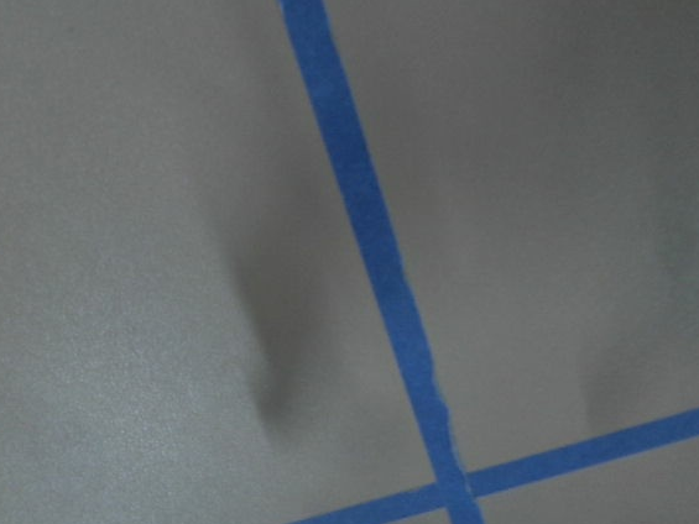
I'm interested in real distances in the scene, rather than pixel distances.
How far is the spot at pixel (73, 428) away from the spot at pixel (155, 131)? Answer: I'd say 9.5 cm.
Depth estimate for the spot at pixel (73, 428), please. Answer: Looks like 17.4 cm.
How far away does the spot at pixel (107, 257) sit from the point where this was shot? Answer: 15.7 cm, roughly.
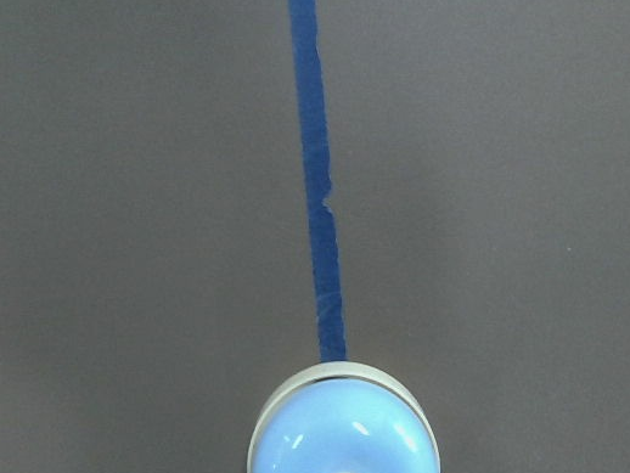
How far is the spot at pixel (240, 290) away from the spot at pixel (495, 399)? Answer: I'd say 9.9 cm.
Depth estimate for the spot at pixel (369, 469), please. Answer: Looks like 16.4 cm.
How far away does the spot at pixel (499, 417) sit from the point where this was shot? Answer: 20.1 cm, roughly.
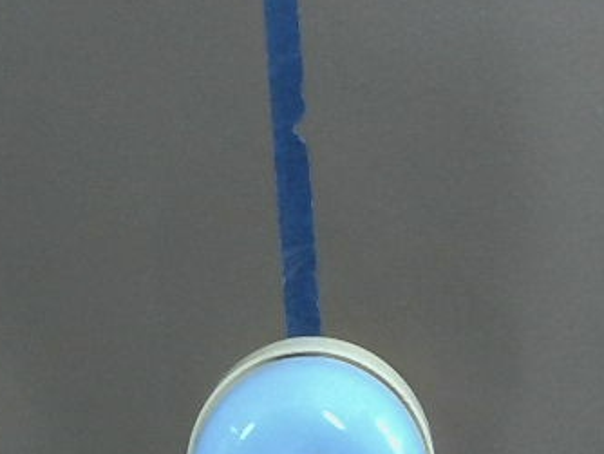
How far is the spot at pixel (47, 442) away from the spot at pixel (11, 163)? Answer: I'd say 7.9 cm.
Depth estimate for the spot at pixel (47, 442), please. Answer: Looks like 24.1 cm.
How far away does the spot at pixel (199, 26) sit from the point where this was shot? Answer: 23.3 cm, roughly.
